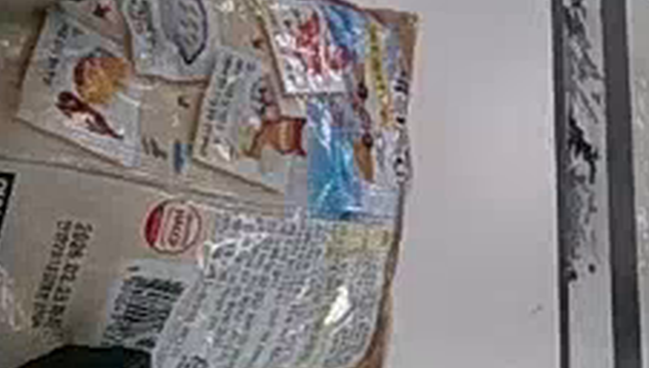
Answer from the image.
1. From where this photo was taken, how far away is point (x=578, y=142)? Answer in a sentence.
It's about 93.0 inches away.
2. Give the depth of point (x=615, y=306) relative to the camera. Tell me briefly.
Estimated at 97.3 inches.
3. I need to know: is point (x=340, y=349) nearer the camera than point (x=529, y=179) is?
yes
4. Quick one: depth of point (x=552, y=260)? Answer in a sentence.
I'd estimate 17.6 inches.
5. If I'm looking through this camera, how far away is point (x=644, y=366)? Tell me briefly.
Maybe 103.6 inches.
6. Say the depth of point (x=498, y=33). Tell me briefly.
Around 16.7 inches.
